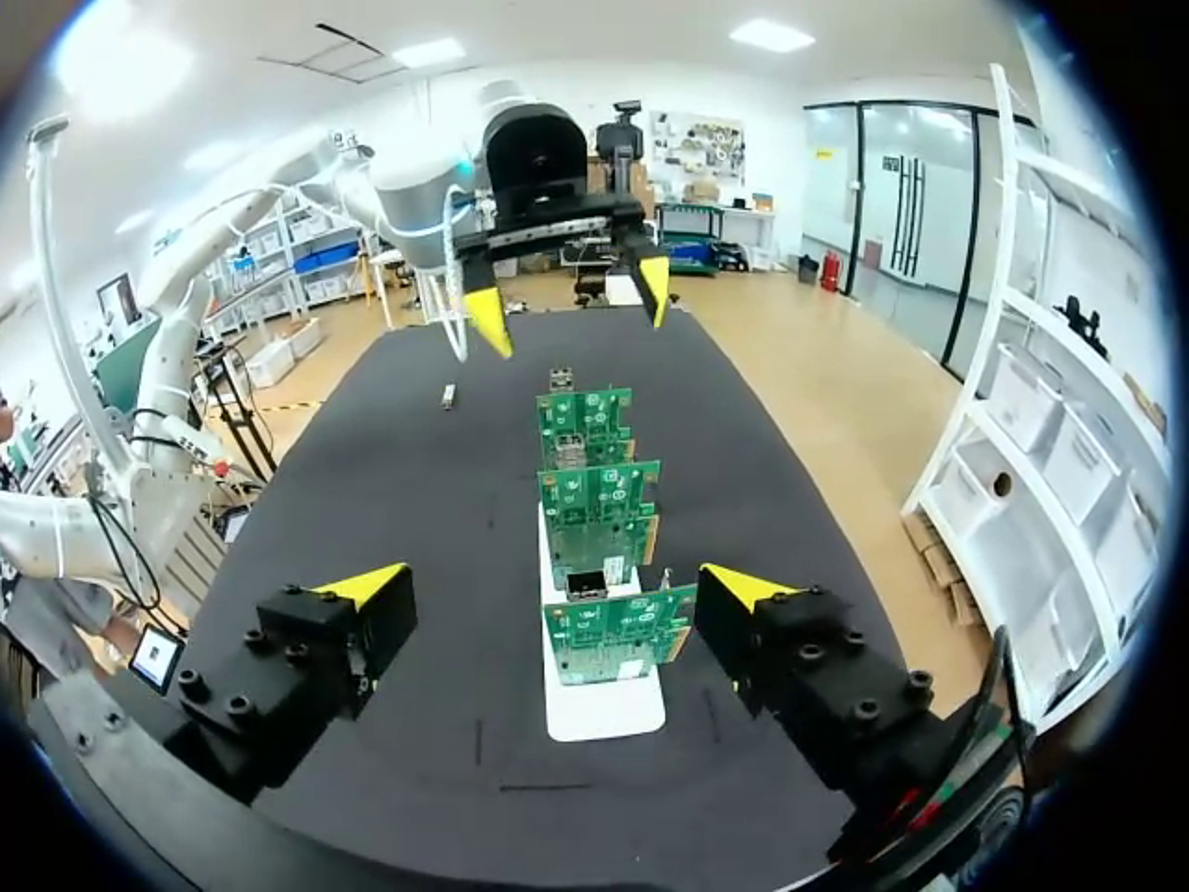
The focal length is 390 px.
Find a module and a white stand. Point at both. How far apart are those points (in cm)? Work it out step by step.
Module: pixel (601, 511), depth ≈ 22.7 cm
White stand: pixel (601, 710), depth ≈ 21.4 cm
Gap in the image plane ≈ 13.9 cm
Depth gap = 22.7 - 21.4 = 1.3 cm
Distance = sqrt(gap in the image plane^2 + depth gap^2) = sqrt(13.9^2 + 1.3^2) = 14.0 cm
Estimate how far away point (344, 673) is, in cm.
6.2
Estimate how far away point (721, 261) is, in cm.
364.8
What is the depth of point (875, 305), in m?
3.01
